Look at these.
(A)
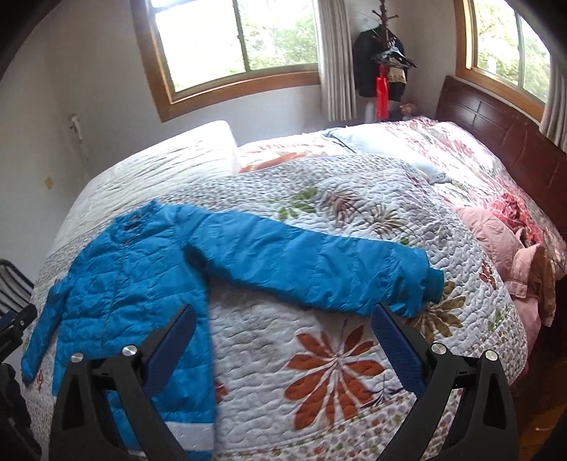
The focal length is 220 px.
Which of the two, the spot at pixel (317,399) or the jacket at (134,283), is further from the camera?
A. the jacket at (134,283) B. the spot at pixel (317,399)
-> A
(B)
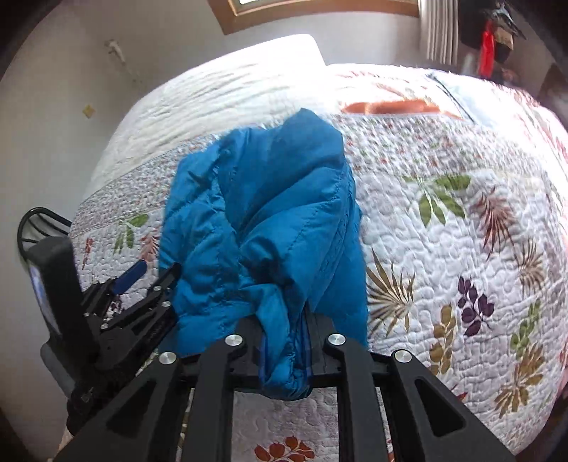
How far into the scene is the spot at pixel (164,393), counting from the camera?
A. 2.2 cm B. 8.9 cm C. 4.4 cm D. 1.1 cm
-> C
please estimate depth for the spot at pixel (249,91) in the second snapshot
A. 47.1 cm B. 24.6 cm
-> A
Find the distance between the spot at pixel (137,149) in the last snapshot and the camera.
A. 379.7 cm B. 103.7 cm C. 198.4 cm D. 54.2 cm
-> D
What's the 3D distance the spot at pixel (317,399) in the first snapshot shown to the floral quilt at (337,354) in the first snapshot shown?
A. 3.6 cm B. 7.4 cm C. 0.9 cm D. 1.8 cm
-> B
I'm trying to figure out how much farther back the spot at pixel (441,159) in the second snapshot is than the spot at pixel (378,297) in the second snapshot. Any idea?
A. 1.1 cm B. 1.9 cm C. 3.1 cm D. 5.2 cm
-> D
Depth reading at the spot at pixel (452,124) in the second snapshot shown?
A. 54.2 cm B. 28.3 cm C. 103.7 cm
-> B
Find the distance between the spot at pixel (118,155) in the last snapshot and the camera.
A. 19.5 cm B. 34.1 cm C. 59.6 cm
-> C
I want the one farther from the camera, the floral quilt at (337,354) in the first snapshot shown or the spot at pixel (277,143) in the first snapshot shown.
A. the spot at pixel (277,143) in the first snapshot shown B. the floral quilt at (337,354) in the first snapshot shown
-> A
